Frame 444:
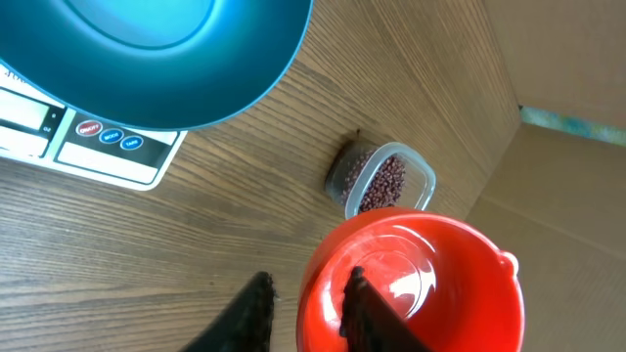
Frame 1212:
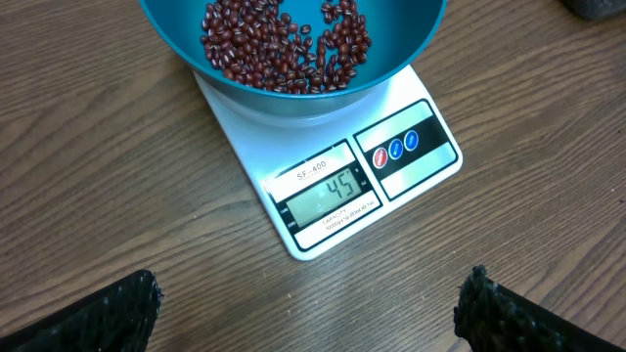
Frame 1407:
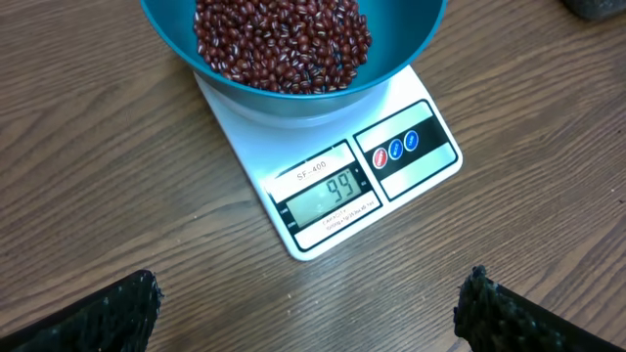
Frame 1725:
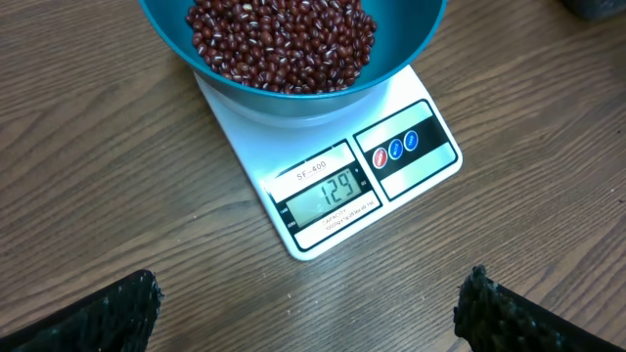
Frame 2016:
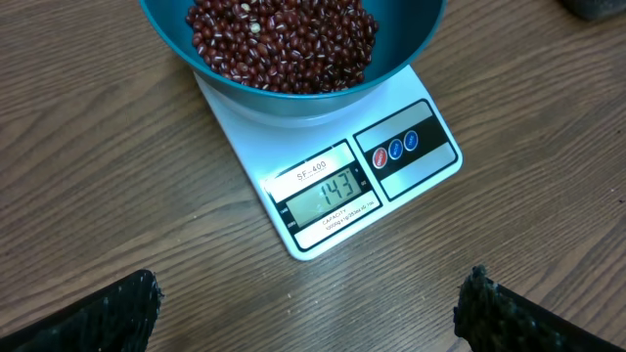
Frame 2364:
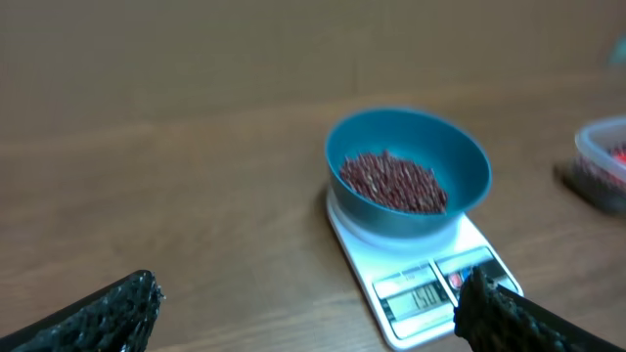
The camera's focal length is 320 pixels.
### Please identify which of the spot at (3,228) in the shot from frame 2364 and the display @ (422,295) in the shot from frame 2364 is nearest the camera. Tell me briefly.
the display @ (422,295) in the shot from frame 2364

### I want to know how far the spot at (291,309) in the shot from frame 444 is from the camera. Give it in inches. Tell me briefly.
Close to 19.1 inches.

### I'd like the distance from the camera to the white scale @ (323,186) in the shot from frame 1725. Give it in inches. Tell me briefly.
It's about 8.8 inches away.

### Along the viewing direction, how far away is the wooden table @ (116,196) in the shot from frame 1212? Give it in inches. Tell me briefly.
Somewhere near 8.9 inches.

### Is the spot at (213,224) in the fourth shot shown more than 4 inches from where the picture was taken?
Yep

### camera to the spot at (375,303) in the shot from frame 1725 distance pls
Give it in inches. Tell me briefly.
Close to 9.0 inches.

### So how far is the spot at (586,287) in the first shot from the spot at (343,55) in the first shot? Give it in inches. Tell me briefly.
Estimated: 25.8 inches.

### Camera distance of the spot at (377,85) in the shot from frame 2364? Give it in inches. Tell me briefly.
About 24.4 inches from the camera.

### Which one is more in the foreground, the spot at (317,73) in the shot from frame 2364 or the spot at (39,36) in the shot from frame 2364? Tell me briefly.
Should be the spot at (39,36) in the shot from frame 2364.

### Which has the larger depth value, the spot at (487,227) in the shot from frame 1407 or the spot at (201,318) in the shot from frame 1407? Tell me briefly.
The spot at (487,227) in the shot from frame 1407 is farther.

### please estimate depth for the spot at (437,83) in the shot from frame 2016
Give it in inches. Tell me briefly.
10.9 inches, roughly.

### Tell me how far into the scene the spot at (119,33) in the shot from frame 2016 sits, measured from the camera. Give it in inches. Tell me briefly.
Looks like 10.0 inches.

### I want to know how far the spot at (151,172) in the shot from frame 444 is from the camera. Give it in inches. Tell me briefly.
The depth is 10.3 inches.

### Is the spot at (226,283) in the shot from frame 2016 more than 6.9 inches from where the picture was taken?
Yep

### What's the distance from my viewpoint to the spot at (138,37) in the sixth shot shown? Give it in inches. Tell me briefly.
It's about 17.4 inches away.

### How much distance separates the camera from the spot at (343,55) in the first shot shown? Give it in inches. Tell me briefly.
It's 14.1 inches away.

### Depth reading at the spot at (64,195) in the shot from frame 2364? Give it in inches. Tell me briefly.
It's 15.8 inches away.

